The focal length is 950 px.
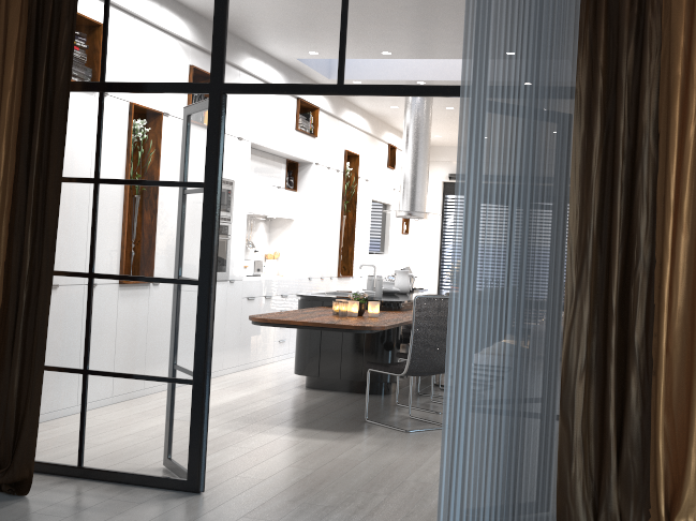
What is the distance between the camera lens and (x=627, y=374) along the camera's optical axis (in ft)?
13.3

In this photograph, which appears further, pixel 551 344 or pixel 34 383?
pixel 34 383

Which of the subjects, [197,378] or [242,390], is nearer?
[197,378]

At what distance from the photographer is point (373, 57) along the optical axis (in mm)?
4761

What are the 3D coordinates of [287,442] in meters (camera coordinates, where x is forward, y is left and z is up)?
(6.45, 0.40, -1.23)

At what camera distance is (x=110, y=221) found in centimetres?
519

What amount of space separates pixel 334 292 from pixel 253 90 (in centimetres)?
503

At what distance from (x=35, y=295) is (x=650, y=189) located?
121 inches

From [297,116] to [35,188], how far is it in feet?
21.1

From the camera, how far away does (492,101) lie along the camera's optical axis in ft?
14.2

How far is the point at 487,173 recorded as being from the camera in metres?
4.34

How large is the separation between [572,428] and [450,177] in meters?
13.5

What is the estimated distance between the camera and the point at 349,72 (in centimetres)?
480

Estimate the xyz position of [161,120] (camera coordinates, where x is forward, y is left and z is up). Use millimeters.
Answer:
(5101, 992, 745)

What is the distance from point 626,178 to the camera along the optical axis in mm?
4116

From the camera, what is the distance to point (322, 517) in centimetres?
468

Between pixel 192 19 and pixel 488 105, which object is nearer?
pixel 488 105

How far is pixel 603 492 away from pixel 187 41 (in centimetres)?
308

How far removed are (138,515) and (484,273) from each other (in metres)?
2.00

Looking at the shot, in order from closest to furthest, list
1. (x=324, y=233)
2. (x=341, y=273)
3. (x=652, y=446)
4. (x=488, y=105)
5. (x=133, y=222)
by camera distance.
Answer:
(x=652, y=446) < (x=488, y=105) < (x=133, y=222) < (x=324, y=233) < (x=341, y=273)

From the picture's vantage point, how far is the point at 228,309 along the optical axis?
9633 mm

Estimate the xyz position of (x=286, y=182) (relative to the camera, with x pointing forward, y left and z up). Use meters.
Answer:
(11.60, 0.74, 0.95)

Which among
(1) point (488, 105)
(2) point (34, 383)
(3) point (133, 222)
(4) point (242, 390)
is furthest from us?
(4) point (242, 390)
